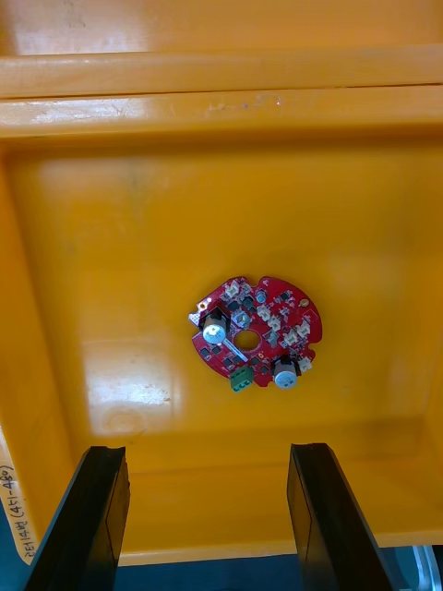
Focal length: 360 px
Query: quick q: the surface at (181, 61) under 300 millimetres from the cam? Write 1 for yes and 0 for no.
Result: 1
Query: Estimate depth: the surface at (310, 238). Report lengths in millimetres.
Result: The depth is 243 millimetres.
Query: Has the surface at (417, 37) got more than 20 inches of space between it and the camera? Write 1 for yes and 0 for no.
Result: 0
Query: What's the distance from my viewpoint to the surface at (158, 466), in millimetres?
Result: Roughly 313 millimetres.
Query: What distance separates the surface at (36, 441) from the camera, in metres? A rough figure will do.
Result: The depth is 0.25 metres.
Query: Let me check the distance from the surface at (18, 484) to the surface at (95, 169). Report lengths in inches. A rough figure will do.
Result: I'd say 8 inches.
